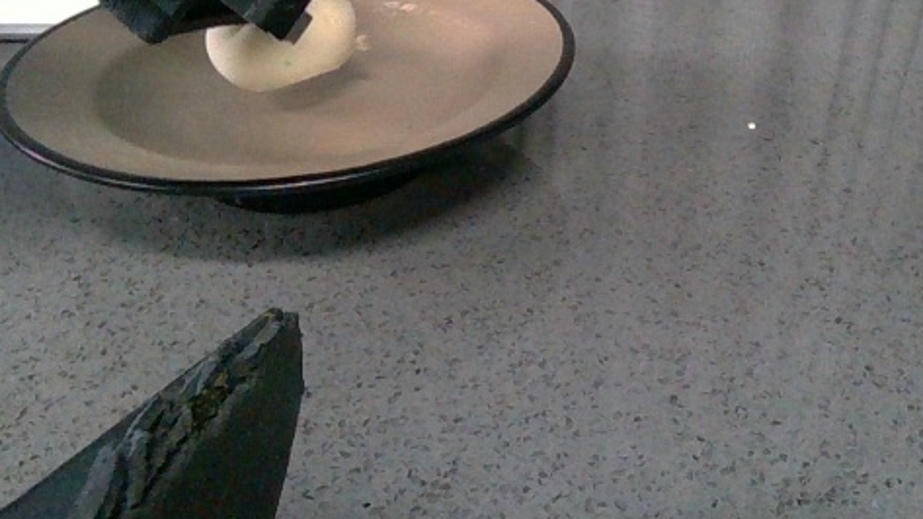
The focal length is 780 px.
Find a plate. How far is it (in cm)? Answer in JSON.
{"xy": [441, 63], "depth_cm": 36.2}
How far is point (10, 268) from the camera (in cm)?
26.5
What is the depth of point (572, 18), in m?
0.485
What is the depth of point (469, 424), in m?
0.209
